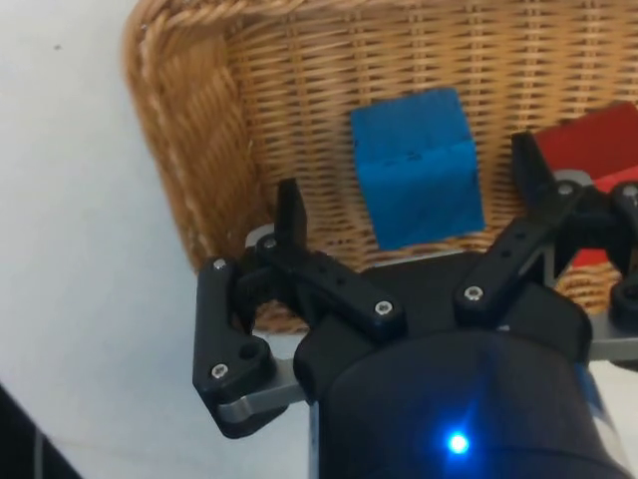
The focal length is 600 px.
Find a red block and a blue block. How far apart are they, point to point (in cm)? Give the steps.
Red block: at (596, 144), depth ≈ 27.6 cm
Blue block: at (415, 149), depth ≈ 25.1 cm
Difference in the image plane ≈ 8.5 cm
Depth difference = 27.6 − 25.1 = 2.5 cm
Total distance = √(difference in the image plane² + depth difference²) = √(8.5² + 2.5²) = 8.9 cm
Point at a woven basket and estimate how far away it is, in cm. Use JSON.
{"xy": [246, 87], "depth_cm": 28.8}
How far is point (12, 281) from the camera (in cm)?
40.2
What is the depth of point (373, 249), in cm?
34.6
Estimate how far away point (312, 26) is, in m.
0.269
